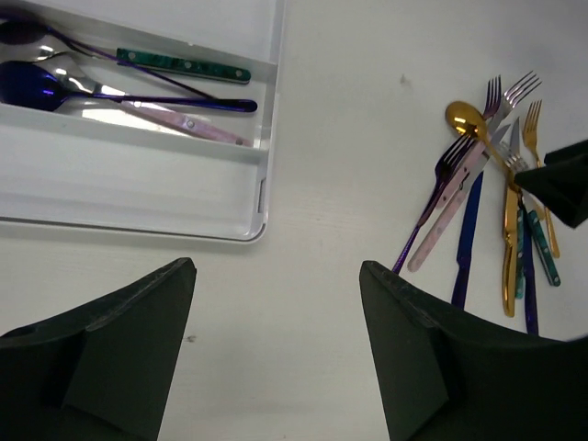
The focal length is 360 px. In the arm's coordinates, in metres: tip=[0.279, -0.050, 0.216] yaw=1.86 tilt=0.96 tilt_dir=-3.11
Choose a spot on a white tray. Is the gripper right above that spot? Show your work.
White tray: at (78, 170)
Spot straight below the gripper: (211, 251)
Offset right in the picture ≈ -0.111 m
Offset up in the picture ≈ 0.069 m
Picture right, in the arm's axes = (cos(yaw), sin(yaw)) = (cos(1.86), sin(1.86)) = (-0.285, 0.958)
Picture up, in the arm's axes = (-sin(yaw), cos(yaw)) = (-0.958, -0.285)
Move = offset right · picture right + offset up · picture up = -0.111 · (-0.285, 0.958) + 0.069 · (-0.958, -0.285) = (-0.034, -0.126) m
Goal = tip + move = (0.279, -0.050) + (-0.034, -0.126) = (0.245, -0.176) m
Length of the move = √((-0.034)² + (-0.126)²) = 0.131 m
Lined up (within 0.02 m)? 0.131 ≥ 0.02, so no
